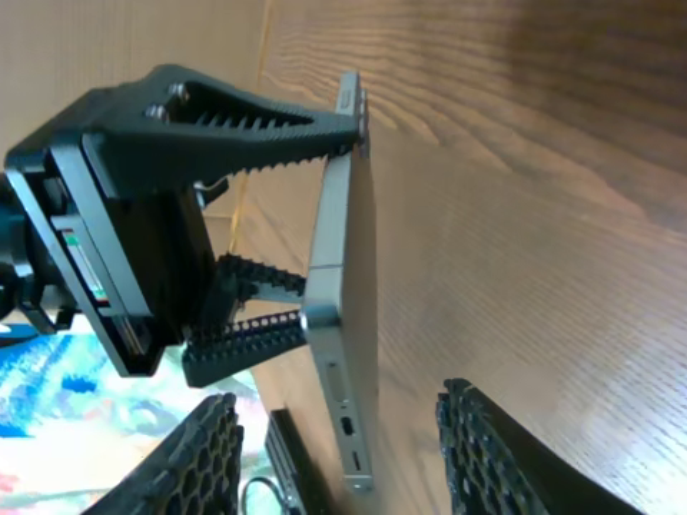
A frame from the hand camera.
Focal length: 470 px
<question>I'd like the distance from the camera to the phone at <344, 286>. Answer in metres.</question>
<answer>approx. 0.101 m</answer>
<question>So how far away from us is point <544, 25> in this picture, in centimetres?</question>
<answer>approx. 26.3 cm</answer>
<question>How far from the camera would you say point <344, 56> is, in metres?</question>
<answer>approx. 0.486 m</answer>
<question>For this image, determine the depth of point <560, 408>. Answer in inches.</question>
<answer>approx. 9.8 in</answer>
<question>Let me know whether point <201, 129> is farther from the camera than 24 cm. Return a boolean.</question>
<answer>false</answer>
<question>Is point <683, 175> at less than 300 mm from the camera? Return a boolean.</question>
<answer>true</answer>
